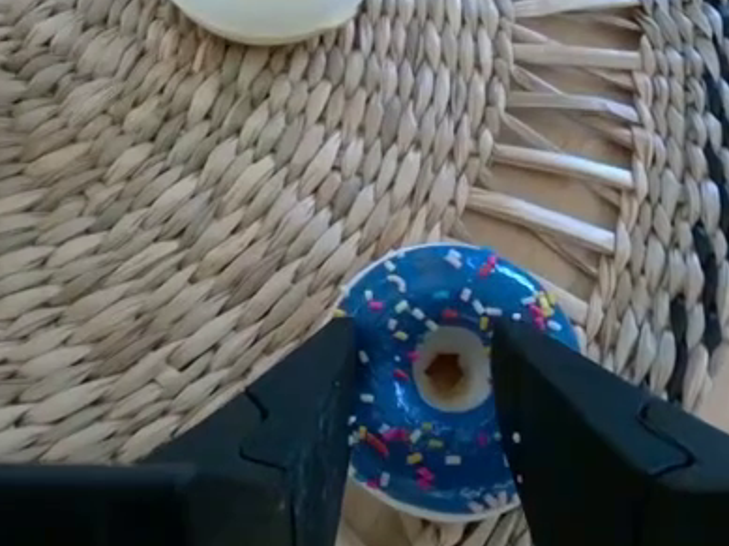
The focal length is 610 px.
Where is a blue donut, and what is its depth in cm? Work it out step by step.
Location: (422, 301)
Edge pixels: (390, 504), (487, 249)
Size in the image = √((487 − 390)² + (504 − 249)²) = 273 px
Real size ≈ 5.1 cm
Distance from the camera = focal length × real size / size in the image = 610 × 5.1 / 273 = 11.4 cm
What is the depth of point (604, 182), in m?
0.16
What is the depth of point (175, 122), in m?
0.15
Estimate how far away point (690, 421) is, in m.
0.07
